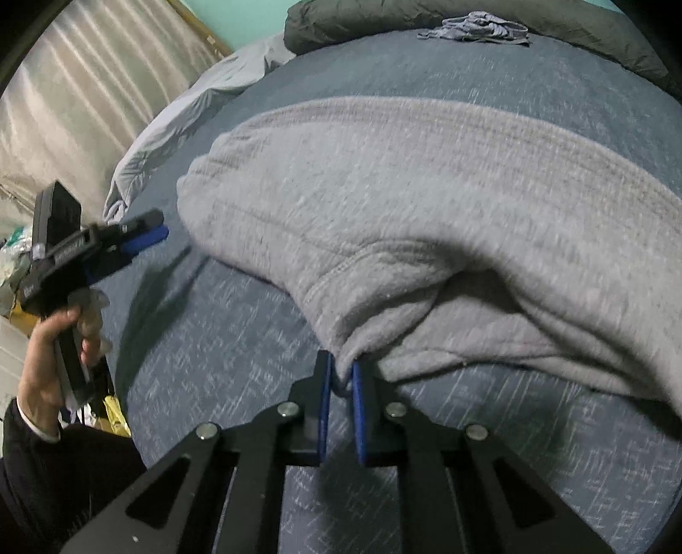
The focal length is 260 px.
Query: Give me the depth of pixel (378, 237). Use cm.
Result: 12.6 cm
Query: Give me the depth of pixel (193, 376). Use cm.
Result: 16.6 cm
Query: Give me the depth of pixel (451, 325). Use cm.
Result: 11.8 cm
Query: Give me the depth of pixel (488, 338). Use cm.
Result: 10.7 cm
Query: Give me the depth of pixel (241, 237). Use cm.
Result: 18.7 cm
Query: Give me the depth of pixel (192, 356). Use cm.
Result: 17.5 cm
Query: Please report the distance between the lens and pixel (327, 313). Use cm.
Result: 12.8 cm
